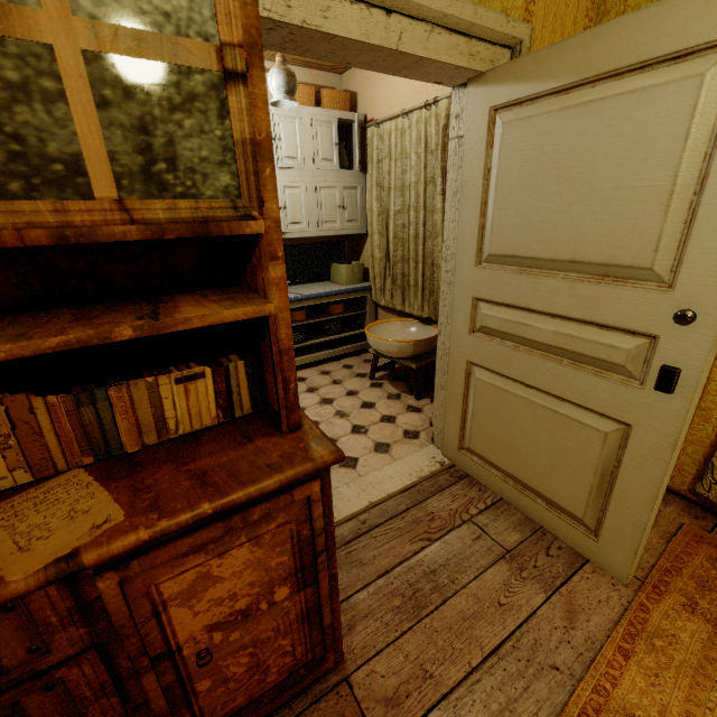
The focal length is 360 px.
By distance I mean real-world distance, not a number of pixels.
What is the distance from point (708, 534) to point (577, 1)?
2.74 metres

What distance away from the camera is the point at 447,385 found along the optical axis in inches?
87.6

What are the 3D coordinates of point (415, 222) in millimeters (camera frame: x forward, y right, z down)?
(3225, 509, -1224)

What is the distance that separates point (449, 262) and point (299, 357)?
2230mm

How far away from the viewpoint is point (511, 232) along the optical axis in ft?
5.37

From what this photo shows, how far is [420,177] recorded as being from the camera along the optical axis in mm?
3033

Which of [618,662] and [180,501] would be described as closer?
[180,501]

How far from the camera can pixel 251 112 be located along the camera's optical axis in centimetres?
77

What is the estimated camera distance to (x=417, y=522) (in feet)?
6.38

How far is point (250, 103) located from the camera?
2.51 feet

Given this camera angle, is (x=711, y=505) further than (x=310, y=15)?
Yes

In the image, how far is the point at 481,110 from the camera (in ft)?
5.34

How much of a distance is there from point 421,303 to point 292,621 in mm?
2736

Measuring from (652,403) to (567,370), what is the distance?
319 mm

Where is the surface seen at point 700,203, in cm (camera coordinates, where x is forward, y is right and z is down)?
(109, 104, -47)

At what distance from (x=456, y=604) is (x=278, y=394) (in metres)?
1.26

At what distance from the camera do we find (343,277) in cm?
398

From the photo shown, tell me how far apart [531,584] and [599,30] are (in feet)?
7.06

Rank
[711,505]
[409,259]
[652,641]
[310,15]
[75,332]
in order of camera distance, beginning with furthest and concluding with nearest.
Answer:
[409,259] > [711,505] > [652,641] > [310,15] > [75,332]

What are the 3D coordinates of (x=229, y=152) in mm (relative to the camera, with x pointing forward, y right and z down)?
(774, -280, -444)

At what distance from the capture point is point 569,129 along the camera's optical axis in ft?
4.42

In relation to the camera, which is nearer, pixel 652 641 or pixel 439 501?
pixel 652 641

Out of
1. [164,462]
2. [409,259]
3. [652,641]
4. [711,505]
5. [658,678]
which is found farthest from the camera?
[409,259]
